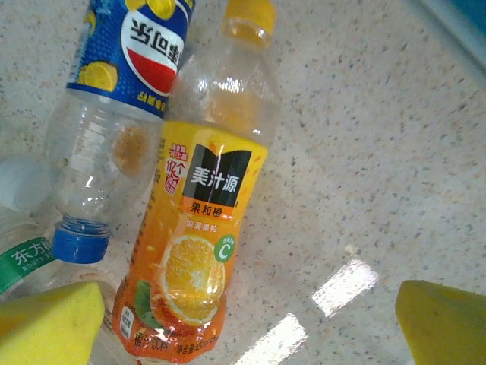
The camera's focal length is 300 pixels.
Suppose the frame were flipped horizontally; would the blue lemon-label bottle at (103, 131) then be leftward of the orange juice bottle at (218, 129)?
no
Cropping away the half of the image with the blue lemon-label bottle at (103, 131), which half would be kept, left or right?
right
